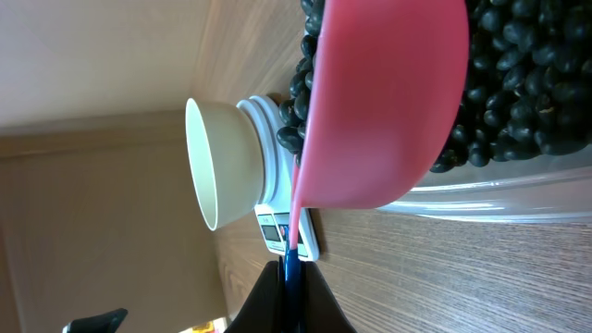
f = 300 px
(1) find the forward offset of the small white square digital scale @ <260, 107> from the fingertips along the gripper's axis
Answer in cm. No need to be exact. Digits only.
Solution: 29
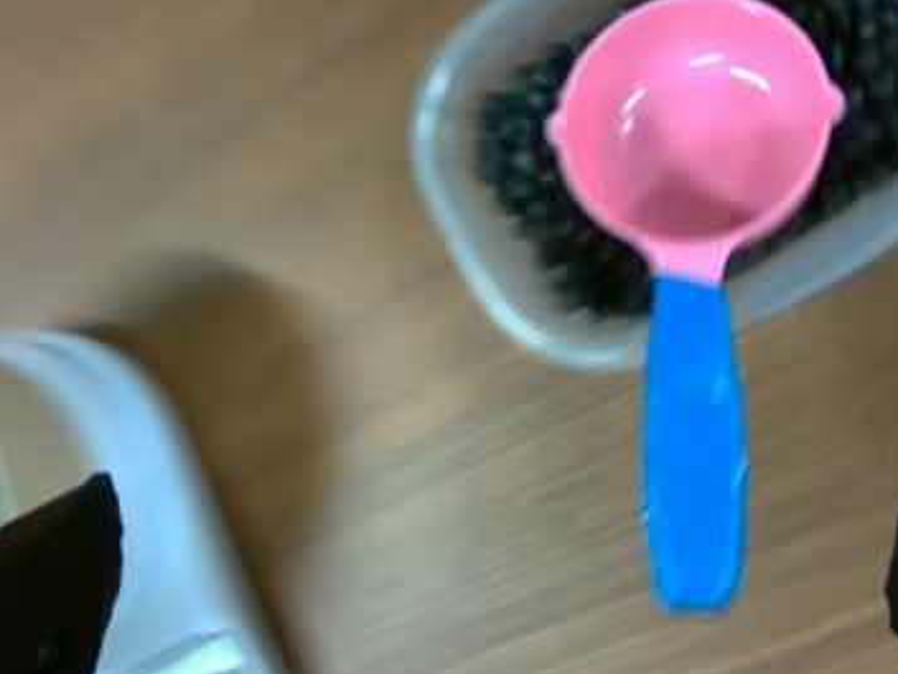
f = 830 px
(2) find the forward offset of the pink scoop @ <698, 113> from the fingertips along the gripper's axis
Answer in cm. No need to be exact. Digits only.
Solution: 17
